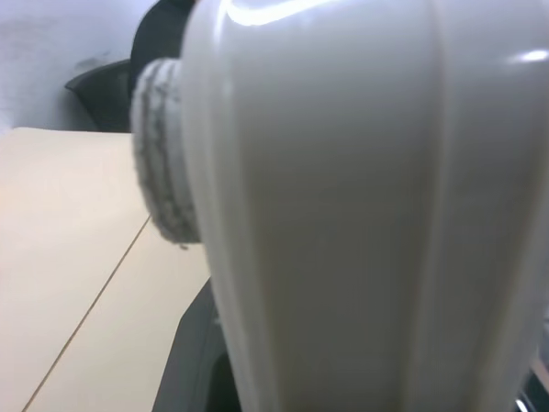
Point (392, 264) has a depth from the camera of 49 mm.
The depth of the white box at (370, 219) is 47 mm.
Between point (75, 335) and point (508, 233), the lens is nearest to point (508, 233).
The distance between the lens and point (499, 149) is 45 mm.
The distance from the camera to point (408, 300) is 50 mm.
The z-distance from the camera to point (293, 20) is 48 mm.
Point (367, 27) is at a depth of 49 mm.
